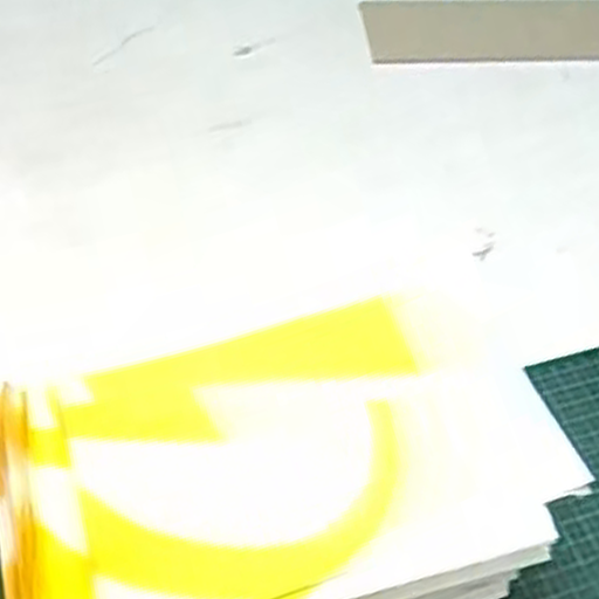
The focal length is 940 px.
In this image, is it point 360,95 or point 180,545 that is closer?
point 180,545

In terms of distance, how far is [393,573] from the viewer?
0.327 meters

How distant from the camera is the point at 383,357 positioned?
38.3 cm

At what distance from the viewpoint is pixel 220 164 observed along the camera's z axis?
2.072ft

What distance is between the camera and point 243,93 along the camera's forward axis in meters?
0.683

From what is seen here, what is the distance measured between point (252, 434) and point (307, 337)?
0.050 metres

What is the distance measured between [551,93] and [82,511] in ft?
1.544

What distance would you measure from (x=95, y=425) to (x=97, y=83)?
0.394m

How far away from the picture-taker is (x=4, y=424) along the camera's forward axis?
385 mm

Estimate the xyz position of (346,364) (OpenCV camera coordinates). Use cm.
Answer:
(2.0, 2.6, 38.4)

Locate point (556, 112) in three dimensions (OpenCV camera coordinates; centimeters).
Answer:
(18.4, -13.4, 65.2)

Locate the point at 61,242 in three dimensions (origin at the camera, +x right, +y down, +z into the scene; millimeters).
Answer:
(-142, -35, 574)

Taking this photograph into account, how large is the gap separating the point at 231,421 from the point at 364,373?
0.185 ft

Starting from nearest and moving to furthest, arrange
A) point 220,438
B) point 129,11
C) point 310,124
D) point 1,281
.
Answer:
point 220,438 < point 1,281 < point 310,124 < point 129,11

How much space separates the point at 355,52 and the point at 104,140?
20.0cm

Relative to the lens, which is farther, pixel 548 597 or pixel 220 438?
pixel 548 597

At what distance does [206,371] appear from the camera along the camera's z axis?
0.387m

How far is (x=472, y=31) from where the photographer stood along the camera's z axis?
72.3cm

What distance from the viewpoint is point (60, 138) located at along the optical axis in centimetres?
65.8

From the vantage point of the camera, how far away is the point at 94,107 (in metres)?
0.686

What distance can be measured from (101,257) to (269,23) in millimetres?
254

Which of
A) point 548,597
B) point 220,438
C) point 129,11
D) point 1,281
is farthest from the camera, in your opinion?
point 129,11

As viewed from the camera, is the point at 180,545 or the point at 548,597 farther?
the point at 548,597
